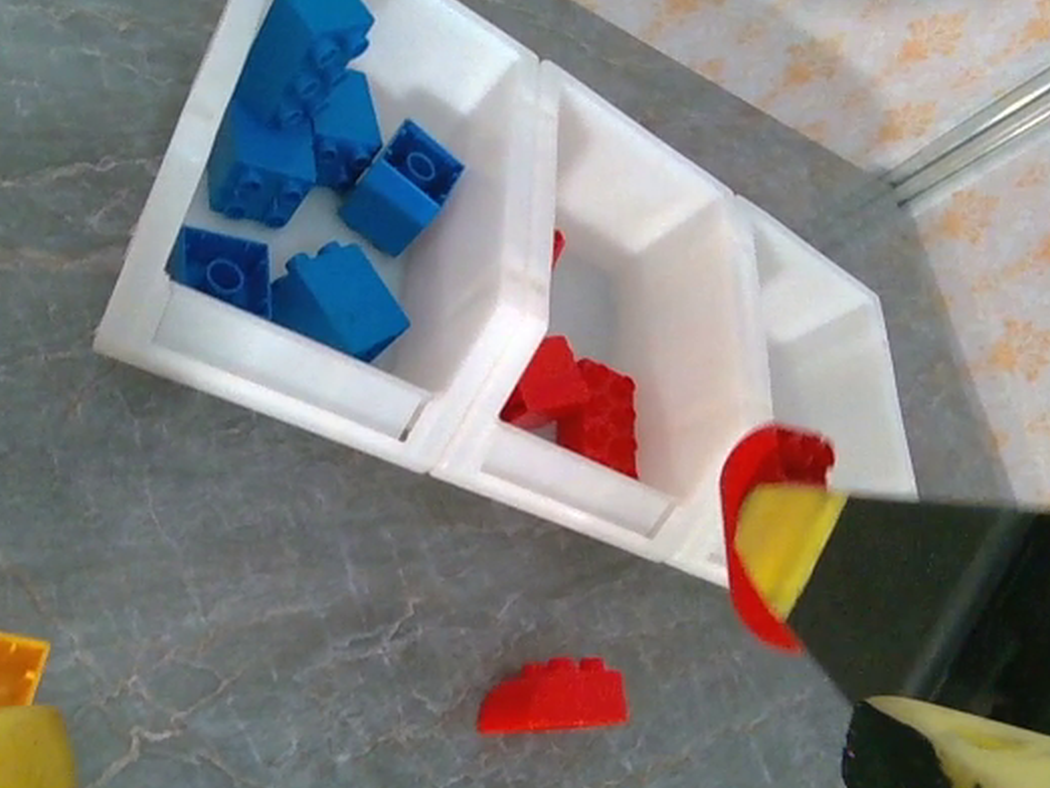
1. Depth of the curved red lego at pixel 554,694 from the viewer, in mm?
279 mm.
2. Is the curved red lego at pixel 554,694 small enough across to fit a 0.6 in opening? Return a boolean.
False
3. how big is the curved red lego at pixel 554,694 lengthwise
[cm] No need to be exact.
5 cm.
